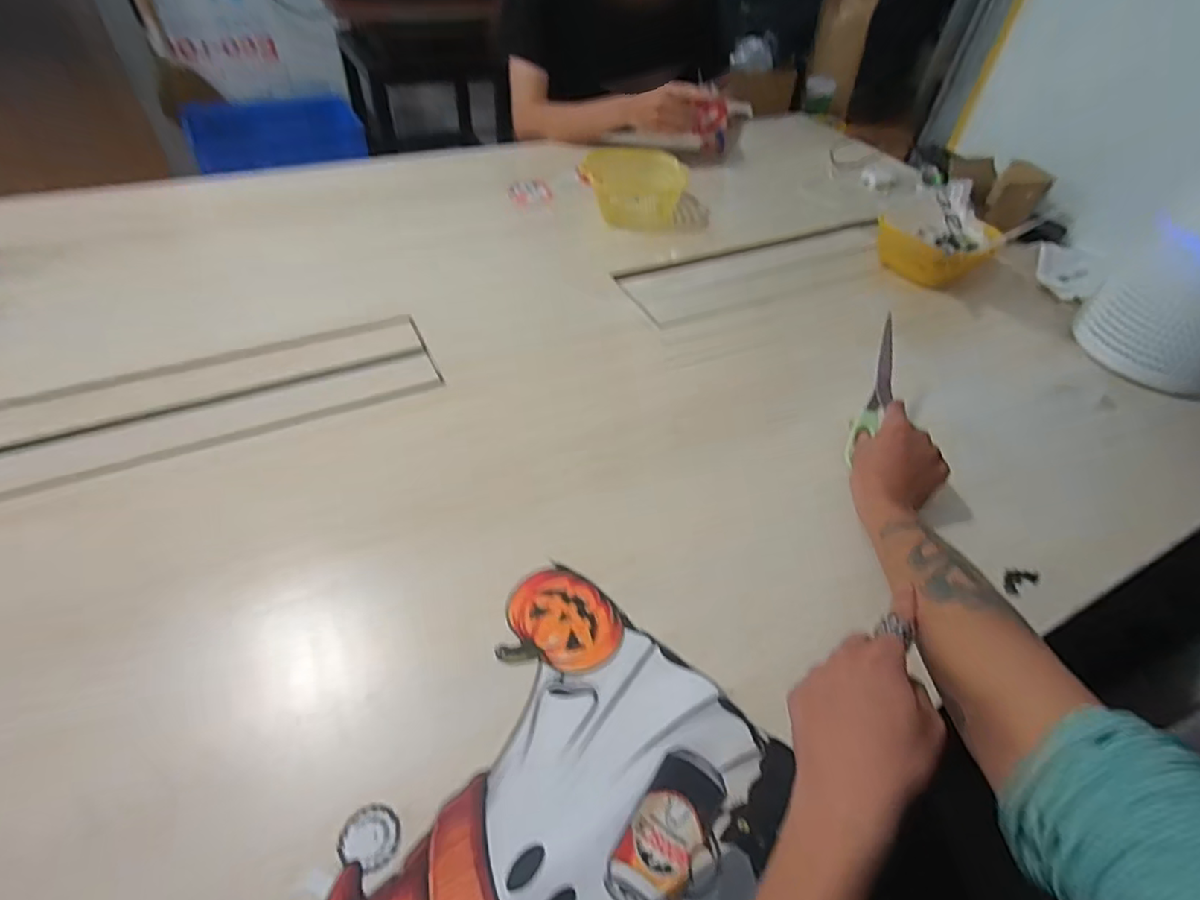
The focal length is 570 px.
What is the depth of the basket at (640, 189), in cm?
100.3
